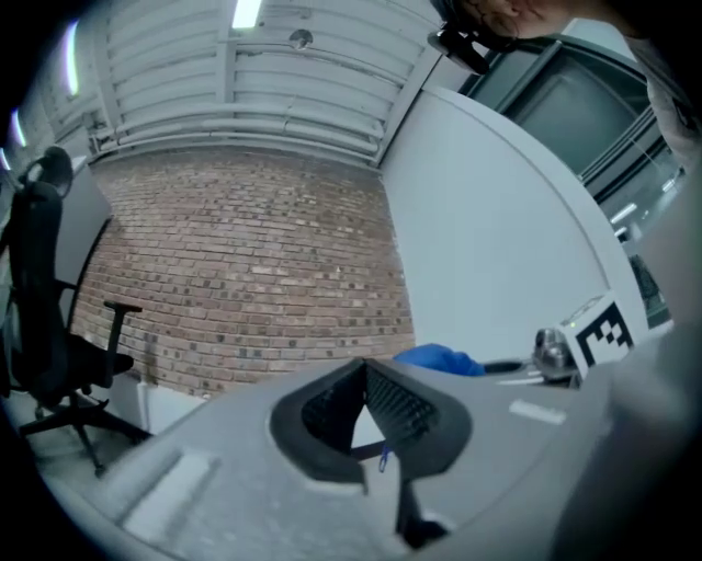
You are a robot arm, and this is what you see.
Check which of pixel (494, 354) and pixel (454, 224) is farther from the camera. pixel (454, 224)
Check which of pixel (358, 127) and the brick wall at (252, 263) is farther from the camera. pixel (358, 127)
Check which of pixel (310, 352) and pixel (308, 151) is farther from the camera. pixel (308, 151)
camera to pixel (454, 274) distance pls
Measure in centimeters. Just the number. 85.8
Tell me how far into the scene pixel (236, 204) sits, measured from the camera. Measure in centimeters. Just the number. 91.3
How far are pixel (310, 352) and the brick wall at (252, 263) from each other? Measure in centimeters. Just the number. 59.6
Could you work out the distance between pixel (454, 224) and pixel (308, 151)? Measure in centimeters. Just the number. 148.8
